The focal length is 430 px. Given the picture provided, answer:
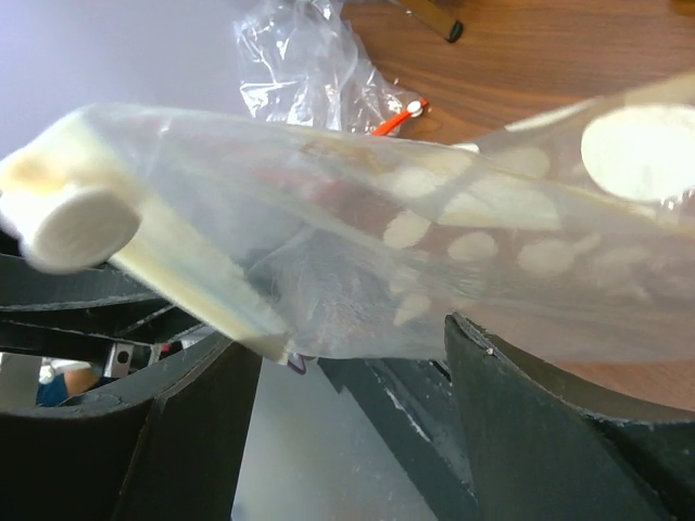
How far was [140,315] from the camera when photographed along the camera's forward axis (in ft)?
0.621

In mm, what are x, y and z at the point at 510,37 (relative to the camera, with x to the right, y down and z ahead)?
(150, -223, 410)

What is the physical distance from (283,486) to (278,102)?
582mm

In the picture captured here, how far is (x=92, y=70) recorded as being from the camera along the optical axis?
1.939 ft

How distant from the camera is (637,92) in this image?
311mm

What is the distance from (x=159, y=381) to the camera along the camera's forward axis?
84 mm

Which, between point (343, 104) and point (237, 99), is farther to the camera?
point (237, 99)

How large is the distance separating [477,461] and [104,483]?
8.5 centimetres

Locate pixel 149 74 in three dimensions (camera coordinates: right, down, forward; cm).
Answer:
(-30.7, -28.7, 62.8)

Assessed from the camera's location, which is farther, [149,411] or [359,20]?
[359,20]

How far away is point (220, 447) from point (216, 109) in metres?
0.694

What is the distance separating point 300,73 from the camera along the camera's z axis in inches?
24.69

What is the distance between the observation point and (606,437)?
0.174 ft

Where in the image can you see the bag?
(436,249)

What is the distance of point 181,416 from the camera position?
8.1cm

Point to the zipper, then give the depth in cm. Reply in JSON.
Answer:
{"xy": [185, 282], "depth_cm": 10.8}

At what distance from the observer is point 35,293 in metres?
0.153

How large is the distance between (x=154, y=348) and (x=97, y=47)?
0.570 m
